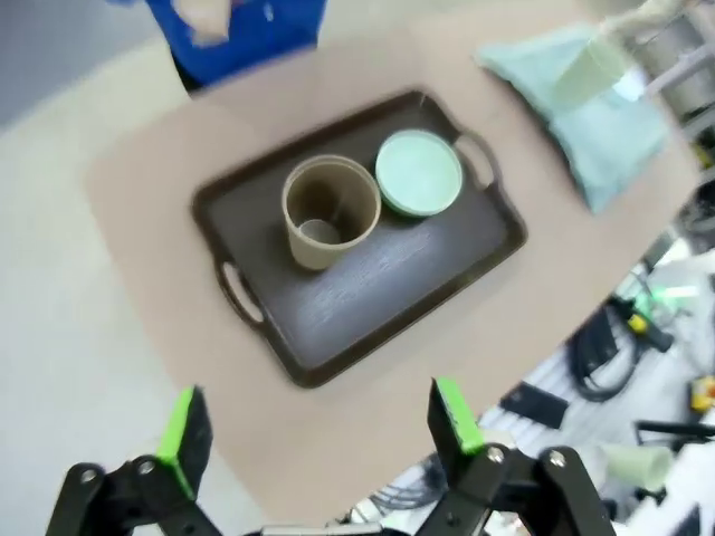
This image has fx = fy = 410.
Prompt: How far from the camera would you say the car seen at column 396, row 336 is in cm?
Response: I can't find the car in this picture.

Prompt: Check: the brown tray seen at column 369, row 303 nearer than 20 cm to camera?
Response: No.

